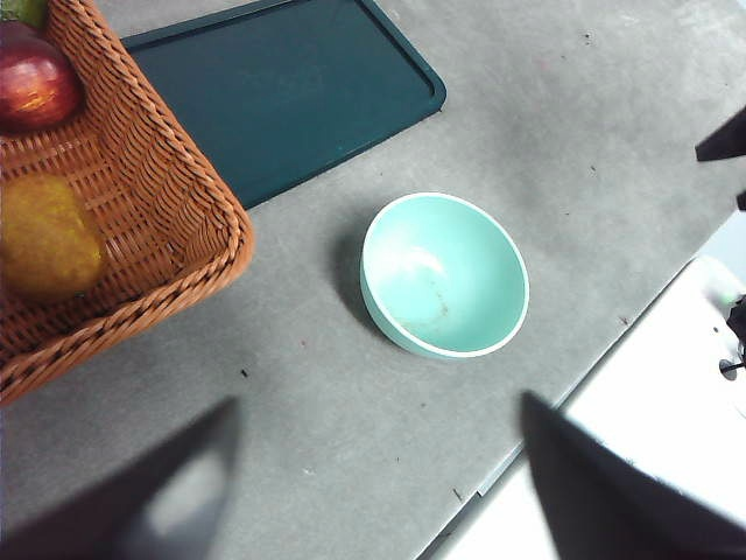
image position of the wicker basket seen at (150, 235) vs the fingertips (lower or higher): higher
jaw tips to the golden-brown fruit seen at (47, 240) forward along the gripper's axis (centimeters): 15.8
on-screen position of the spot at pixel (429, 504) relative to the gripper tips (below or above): below
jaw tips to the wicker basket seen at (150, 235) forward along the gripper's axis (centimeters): 22.6
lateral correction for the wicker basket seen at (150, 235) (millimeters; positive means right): -150
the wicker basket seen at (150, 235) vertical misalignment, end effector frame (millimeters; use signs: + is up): -22
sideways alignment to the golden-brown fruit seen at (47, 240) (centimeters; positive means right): -17.3
